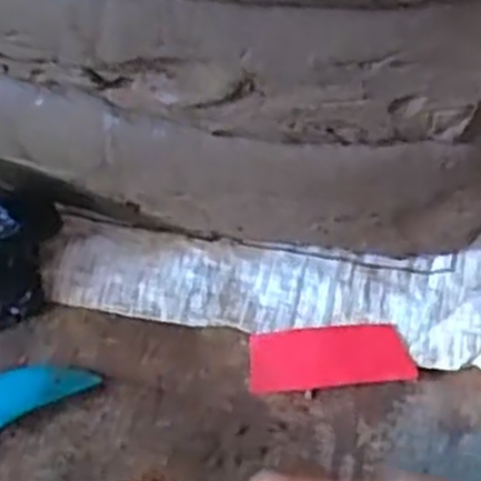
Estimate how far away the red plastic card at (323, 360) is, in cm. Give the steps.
Edge pixels: (248, 365), (410, 352)
Real size: about 11.1 cm
Apparent size = sqrt((410 - 248)^2 + (365 - 352)^2) = 163 px
Focal length: about 890 px
Depth = focal length * real size / apparent size = 890 * 11.1 / 163 = 60.6 cm
